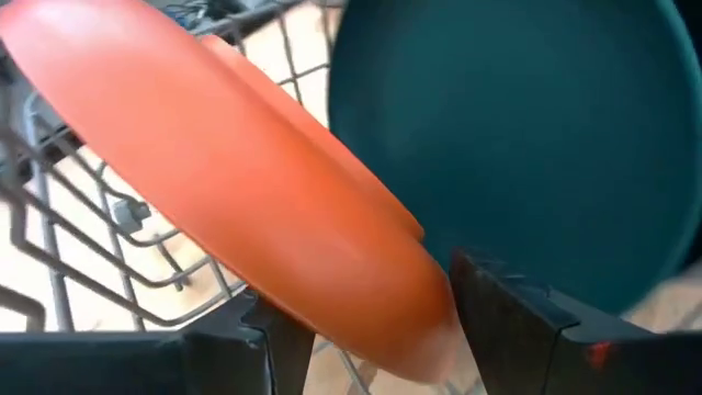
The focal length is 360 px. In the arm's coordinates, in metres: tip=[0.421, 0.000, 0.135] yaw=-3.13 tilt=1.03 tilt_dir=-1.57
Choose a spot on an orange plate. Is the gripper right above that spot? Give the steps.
Orange plate: at (245, 184)
Going straight down, the gripper lands at: (369, 371)
Offset right in the image ~ -0.030 m
Offset up in the image ~ -0.012 m (as if seen from straight overhead; perspective puts the point's pixel above the landing spot)
Image right, in the arm's axes = (cos(yaw), sin(yaw)) = (cos(-3.13), sin(-3.13)) = (-1.000, -0.012)
Image up, in the arm's axes = (-sin(yaw), cos(yaw)) = (0.012, -1.000)
Move = offset right * image right + offset up * image up = -0.030 * (-1.000, -0.012) + (-0.012) * (0.012, -1.000) = (0.030, 0.012) m
Target = tip + move = (0.421, 0.000) + (0.030, 0.012) = (0.451, 0.012) m
Distance to move = sqrt(0.030**2 + 0.012**2) = 0.032 m
Lined up (within 0.02 m)? 0.032 >= 0.02, so no
